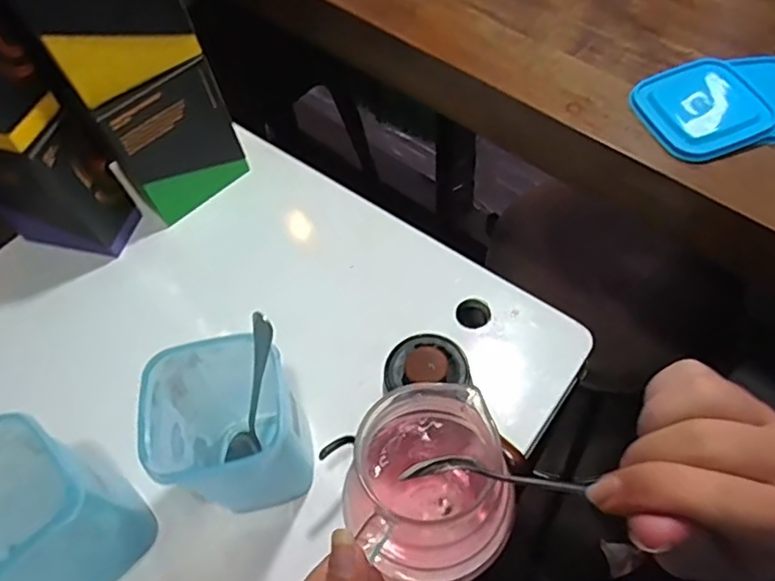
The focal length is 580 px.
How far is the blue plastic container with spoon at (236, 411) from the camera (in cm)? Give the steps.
Edge pixels: (256, 313), (254, 511)
True span across the line of sight ≈ 15.6 cm
Apparent span = √((256 - 254)² + (511 - 313)²) = 198 px
Distance from the camera = focal length × true span / apparent span = 580 × 15.6 / 198 = 45.7 cm
